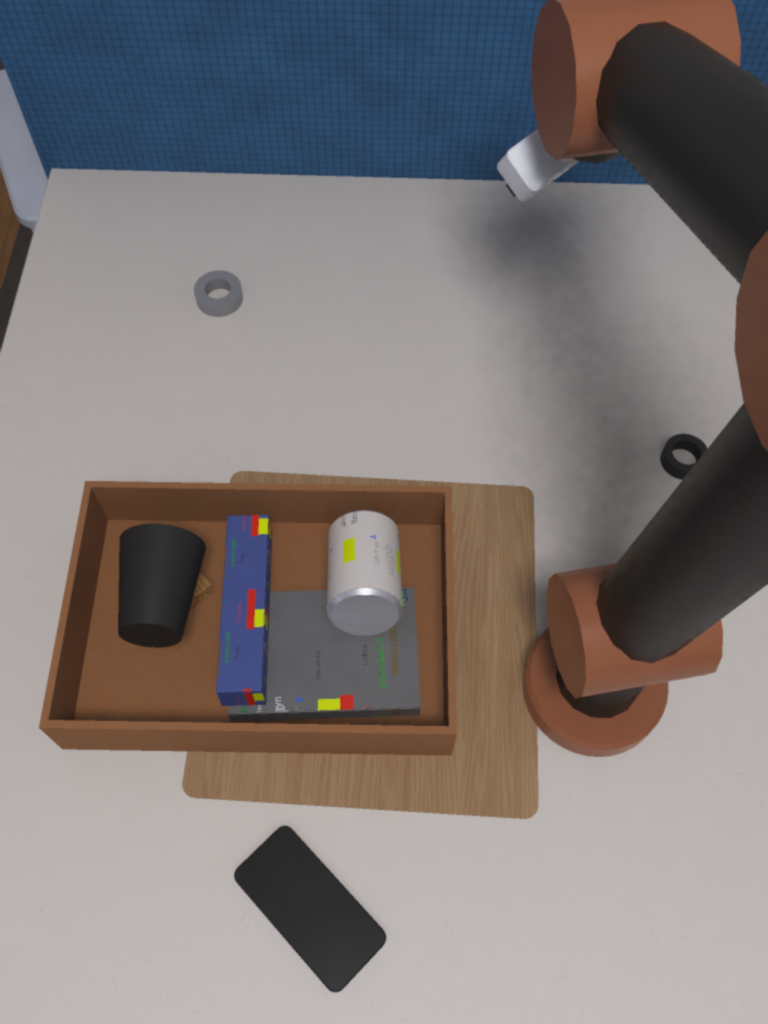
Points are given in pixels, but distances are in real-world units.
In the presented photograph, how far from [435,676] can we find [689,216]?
0.570m

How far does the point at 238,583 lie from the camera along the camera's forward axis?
958mm

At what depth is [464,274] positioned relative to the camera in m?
1.242

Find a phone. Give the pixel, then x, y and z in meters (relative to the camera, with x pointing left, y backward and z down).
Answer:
(310,908), at (0.066, -0.871, 0.357)

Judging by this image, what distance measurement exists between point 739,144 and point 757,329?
0.126 meters

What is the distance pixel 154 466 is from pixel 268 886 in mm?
477

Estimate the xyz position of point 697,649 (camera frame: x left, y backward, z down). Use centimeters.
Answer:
(-25.3, -78.1, 11.1)

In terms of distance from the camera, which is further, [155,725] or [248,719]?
[248,719]

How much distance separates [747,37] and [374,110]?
0.449 m

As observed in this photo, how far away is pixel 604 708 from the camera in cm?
90.1

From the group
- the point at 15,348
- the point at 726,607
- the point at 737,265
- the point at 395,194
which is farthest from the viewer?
the point at 395,194

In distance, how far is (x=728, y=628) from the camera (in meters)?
1.011

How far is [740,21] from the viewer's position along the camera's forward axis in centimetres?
110.7

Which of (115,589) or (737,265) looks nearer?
(737,265)

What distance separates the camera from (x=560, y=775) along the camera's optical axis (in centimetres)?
93.7

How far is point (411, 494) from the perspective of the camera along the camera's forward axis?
1004 mm

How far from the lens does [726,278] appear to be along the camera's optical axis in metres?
1.241

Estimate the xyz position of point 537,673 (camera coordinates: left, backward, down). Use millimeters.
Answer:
(-150, -948, 158)
